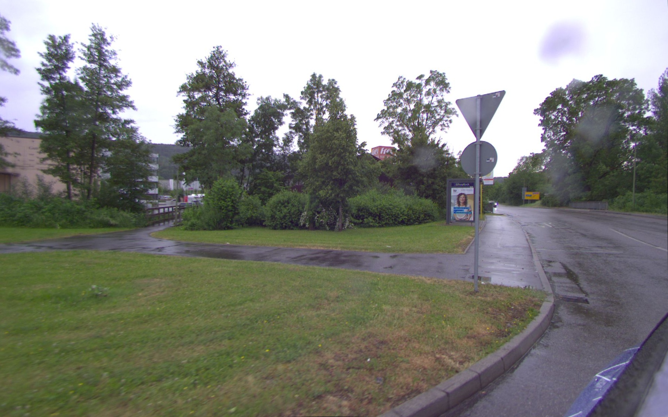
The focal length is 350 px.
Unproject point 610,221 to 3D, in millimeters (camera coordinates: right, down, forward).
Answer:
(18162, 1072, 22369)

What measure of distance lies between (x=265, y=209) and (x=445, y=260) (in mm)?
12716

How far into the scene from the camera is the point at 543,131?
57.0 meters

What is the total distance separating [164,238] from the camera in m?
15.3

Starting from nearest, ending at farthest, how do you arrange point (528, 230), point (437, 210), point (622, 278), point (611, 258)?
point (622, 278) < point (611, 258) < point (528, 230) < point (437, 210)

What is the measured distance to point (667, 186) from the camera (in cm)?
3280

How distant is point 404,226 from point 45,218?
20.5 meters

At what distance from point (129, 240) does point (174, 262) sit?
683 cm

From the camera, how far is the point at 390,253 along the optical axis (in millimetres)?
10639

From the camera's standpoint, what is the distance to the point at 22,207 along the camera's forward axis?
19.4m

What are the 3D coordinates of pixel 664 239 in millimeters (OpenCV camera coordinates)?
(13063, 1307, 13467)

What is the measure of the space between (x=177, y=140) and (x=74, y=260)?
2589cm

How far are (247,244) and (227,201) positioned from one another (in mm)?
7792

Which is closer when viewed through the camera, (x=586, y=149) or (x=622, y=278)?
(x=622, y=278)

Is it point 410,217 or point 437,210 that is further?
point 437,210

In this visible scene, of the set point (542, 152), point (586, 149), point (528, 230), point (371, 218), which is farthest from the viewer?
point (542, 152)

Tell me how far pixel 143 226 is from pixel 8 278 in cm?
1828

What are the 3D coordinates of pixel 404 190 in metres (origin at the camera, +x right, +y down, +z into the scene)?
(6.16, -1.07, 28.28)

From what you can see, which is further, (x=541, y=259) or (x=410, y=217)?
(x=410, y=217)

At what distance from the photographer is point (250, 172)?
3400cm

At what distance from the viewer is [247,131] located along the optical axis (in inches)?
1235

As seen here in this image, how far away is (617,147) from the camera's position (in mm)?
51650

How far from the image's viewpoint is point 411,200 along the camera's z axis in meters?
23.7
